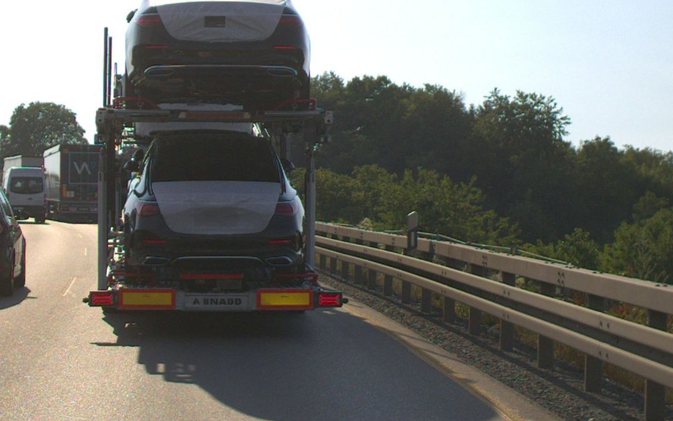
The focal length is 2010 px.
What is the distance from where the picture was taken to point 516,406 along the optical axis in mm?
13917

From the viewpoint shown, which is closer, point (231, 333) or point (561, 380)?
point (561, 380)

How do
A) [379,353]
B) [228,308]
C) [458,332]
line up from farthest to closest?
[458,332], [228,308], [379,353]

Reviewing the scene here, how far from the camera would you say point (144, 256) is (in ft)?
74.5

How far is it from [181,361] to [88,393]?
9.24 ft

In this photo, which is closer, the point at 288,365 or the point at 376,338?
the point at 288,365

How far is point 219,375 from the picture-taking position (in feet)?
53.1

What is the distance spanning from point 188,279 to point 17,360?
4849mm

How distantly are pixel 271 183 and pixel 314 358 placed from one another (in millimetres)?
2691

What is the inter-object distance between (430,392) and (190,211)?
518cm

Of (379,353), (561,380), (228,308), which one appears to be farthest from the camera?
(228,308)

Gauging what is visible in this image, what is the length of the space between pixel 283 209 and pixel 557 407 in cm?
608

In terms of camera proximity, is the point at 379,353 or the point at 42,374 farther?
the point at 379,353

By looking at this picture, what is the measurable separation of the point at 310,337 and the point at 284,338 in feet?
1.52

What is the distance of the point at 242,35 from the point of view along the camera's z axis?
1943cm

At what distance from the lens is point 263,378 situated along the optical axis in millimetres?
15896

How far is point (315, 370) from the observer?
661 inches

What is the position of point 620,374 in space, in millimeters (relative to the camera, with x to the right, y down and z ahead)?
(2143, 1227, 15317)

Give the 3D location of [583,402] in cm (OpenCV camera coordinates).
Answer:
(176, 136, 1449)

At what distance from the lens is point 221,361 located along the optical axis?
57.0 feet

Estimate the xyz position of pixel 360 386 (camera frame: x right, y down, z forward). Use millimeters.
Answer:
(178, 1332, 15443)

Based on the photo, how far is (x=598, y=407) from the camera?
1408cm

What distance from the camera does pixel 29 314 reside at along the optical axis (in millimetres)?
23051
